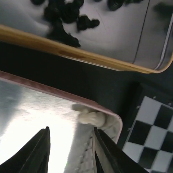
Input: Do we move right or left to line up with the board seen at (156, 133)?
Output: right
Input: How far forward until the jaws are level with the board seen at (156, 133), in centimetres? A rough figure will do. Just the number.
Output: 8
